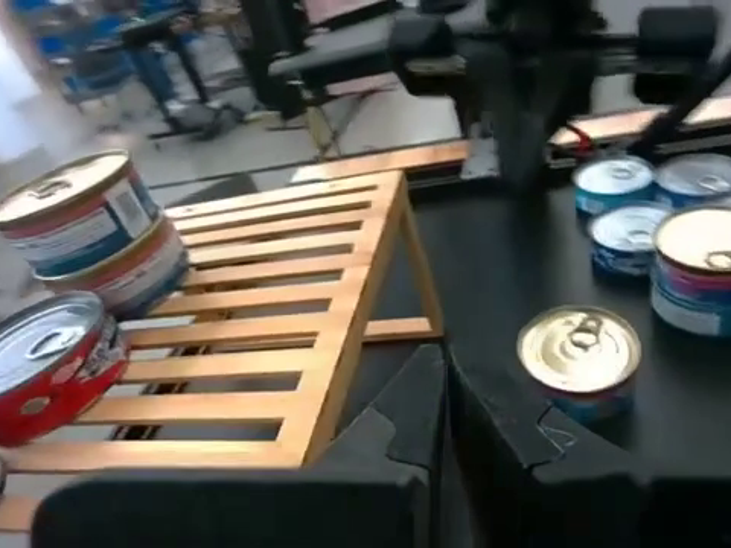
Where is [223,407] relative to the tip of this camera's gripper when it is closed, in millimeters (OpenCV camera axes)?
(-83, 41, 123)

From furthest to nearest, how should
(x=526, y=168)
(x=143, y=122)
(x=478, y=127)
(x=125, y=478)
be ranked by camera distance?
(x=143, y=122)
(x=478, y=127)
(x=526, y=168)
(x=125, y=478)

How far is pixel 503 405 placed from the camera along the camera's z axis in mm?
74

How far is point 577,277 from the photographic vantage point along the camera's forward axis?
0.474 metres

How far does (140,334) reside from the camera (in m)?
0.305

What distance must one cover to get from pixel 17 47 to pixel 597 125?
5.743m

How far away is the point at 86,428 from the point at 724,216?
46.3cm

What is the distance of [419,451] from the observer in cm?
6.1

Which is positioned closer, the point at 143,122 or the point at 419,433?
the point at 419,433

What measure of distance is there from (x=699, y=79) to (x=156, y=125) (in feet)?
16.866

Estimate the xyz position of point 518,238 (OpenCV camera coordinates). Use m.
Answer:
(0.176, -0.041, 0.553)

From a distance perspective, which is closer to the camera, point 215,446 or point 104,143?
point 215,446

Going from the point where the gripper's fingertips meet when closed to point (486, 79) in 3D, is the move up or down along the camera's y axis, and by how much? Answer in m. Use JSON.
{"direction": "up", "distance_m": 0.132}

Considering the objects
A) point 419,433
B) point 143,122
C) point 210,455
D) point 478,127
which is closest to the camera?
point 419,433

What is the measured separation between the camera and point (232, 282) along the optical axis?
1.069ft

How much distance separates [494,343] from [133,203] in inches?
12.18

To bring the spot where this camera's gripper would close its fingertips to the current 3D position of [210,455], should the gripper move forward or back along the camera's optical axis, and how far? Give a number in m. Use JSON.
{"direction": "forward", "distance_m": 0.101}

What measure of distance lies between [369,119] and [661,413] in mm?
3278

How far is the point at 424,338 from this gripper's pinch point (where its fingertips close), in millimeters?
373

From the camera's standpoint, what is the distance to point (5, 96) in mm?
4850

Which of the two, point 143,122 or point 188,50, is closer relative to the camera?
point 188,50

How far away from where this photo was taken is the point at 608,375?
330 millimetres

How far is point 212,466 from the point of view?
0.205 metres

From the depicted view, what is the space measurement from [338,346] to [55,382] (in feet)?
0.458

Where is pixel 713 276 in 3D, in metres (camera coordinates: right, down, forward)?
(0.254, 0.002, 0.340)

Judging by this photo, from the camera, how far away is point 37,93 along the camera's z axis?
5.012m

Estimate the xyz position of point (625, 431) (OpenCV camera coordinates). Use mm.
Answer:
(185, 112, 336)
